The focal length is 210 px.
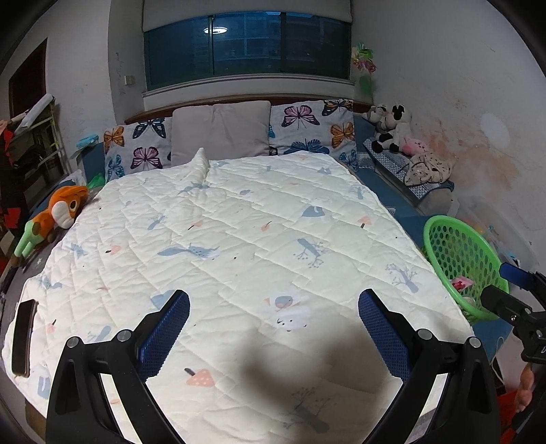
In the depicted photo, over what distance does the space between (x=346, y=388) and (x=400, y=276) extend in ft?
0.584

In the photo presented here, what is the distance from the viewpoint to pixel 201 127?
1.019 meters

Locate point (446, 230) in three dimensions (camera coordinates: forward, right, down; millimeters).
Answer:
(372, 414, -5)

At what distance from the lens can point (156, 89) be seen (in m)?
1.398

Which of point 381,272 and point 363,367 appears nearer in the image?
point 363,367

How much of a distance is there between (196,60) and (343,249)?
213.5 centimetres

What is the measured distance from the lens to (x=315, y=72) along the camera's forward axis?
1585 millimetres

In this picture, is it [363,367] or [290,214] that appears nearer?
[363,367]

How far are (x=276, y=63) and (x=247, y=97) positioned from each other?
2.096ft

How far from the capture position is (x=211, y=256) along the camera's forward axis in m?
0.299

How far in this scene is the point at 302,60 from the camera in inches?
59.15

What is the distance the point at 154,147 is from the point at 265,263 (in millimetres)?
1124

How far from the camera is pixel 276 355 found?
0.192 m

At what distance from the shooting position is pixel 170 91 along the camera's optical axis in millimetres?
1437

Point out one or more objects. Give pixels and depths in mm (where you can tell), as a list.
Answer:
- dark phone-like slab [24, 336]
- plain grey pillow [220, 132]: 1034 mm
- crumpled spotted cloth [428, 167]: 809 mm
- orange plush toy [58, 212]
- bed [273, 164]: 550 mm
- white quilt [239, 246]: 315 mm

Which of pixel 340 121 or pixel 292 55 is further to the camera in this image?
pixel 292 55

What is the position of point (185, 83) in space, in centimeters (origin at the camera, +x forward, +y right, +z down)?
(142.7, -78.4, -134.5)

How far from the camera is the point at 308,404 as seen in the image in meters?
0.149
